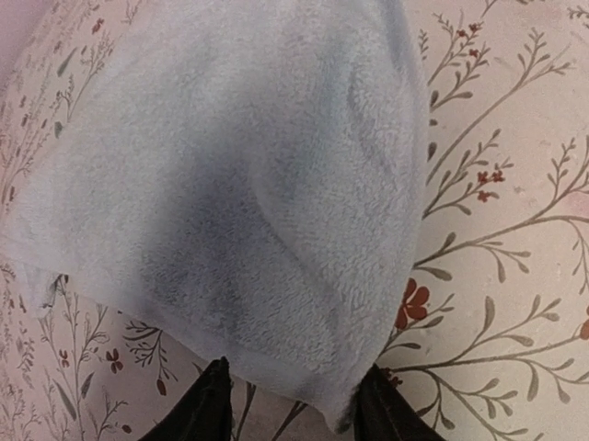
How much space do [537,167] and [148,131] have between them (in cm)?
15.8

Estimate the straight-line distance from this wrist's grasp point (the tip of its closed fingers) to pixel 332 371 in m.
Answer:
0.013

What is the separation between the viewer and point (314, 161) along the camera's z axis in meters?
0.104

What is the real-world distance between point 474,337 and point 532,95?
86 millimetres

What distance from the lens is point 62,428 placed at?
0.157 metres

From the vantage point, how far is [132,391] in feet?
0.426

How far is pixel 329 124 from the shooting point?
103mm

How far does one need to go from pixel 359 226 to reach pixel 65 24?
0.351m

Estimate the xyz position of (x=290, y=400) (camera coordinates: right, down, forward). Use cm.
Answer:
(0.0, 6.8, 10.2)

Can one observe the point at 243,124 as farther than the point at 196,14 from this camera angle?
No

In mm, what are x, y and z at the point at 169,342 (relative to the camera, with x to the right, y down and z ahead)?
(-54, 56, 124)

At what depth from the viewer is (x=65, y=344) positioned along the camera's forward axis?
0.156 metres

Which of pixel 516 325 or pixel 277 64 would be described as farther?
pixel 277 64

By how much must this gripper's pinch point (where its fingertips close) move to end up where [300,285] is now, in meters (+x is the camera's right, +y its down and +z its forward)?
(0.003, -0.029, 0.008)

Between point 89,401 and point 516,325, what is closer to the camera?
point 516,325

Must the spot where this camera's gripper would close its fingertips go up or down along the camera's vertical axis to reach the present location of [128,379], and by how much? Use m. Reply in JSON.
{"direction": "down", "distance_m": 0.033}

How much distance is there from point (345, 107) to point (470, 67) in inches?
1.98

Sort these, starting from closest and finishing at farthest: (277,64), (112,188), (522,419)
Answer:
1. (522,419)
2. (277,64)
3. (112,188)

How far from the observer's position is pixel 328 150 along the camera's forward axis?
10.3 cm

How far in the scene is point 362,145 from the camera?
3.90 inches

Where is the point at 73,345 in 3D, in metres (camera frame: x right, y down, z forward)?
(-0.137, 0.082, 0.152)

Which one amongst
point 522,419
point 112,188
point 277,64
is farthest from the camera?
point 112,188

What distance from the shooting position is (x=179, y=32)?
13.8 cm

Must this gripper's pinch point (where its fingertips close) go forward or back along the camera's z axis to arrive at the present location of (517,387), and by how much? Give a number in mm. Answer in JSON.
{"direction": "back", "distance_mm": 19}

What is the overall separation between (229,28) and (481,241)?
13.5cm

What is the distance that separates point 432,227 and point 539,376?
0.066 metres

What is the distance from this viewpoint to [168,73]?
5.21 inches
